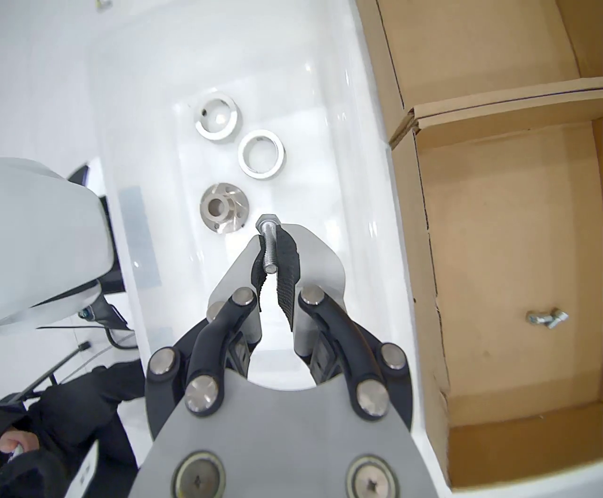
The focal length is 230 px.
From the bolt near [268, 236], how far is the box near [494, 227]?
9in
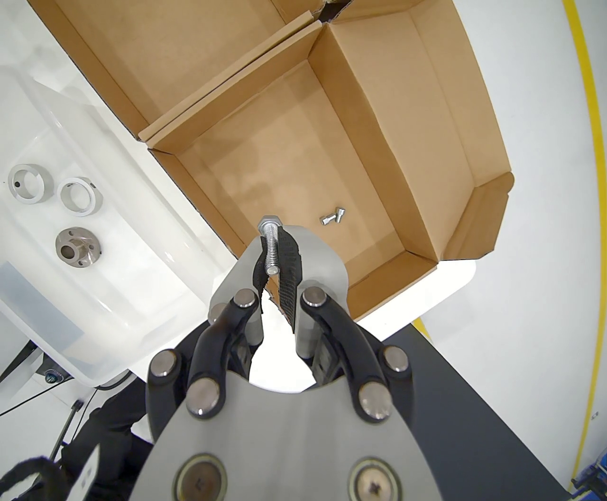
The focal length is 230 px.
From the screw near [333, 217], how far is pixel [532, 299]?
76in
